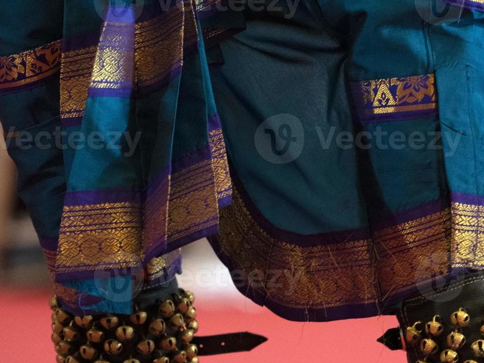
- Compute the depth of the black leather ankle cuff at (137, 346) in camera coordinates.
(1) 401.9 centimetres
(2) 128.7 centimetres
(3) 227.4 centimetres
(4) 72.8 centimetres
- 2
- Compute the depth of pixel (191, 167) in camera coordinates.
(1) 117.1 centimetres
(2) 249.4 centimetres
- 1
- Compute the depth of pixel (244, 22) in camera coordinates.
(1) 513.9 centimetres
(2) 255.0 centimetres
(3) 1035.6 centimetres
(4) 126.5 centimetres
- 4
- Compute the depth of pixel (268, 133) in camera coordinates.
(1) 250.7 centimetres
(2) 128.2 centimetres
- 2
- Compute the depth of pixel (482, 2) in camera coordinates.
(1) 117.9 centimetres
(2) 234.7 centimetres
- 1
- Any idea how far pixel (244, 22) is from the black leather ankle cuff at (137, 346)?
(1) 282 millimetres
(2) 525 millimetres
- 1
